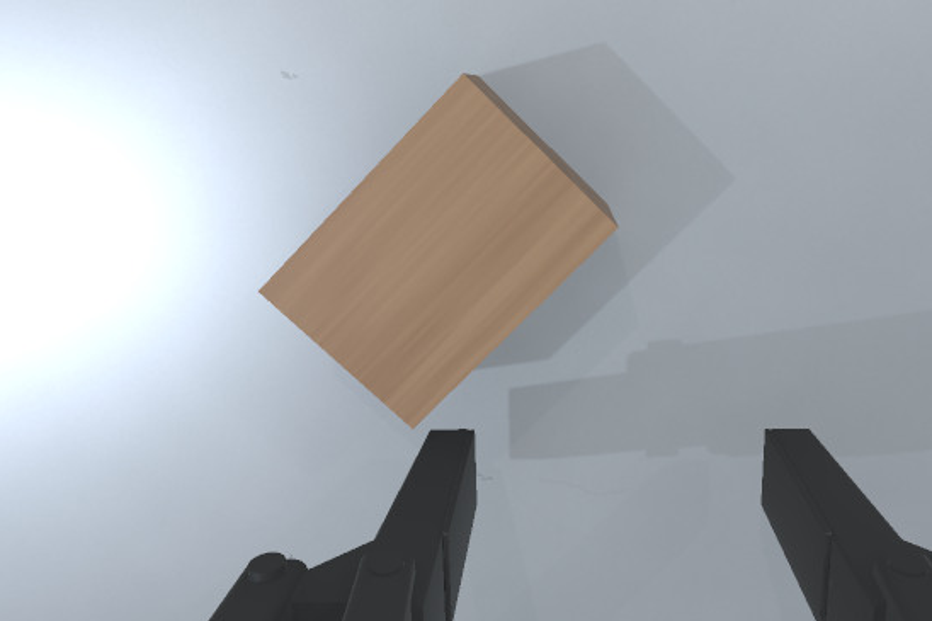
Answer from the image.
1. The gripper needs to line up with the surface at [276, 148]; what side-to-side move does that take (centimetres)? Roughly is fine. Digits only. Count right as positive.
-7
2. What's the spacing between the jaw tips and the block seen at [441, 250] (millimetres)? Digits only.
54
